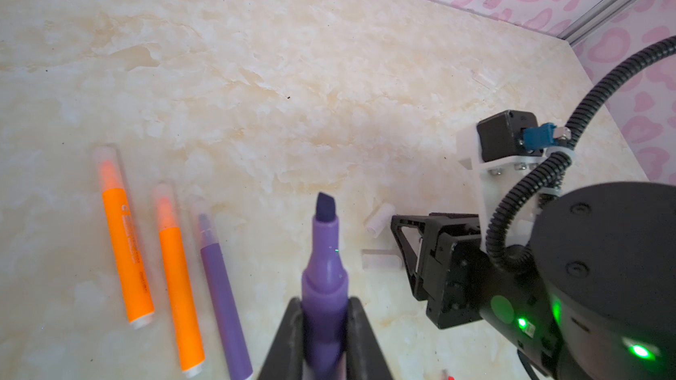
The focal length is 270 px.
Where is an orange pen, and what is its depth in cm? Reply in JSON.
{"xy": [140, 309], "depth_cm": 19.0}
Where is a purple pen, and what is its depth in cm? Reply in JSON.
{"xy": [326, 278], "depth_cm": 7.7}
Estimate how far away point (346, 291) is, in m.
0.082
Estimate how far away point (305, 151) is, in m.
0.296
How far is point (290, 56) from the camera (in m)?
0.343
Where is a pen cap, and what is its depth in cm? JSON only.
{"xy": [199, 206], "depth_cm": 23.5}
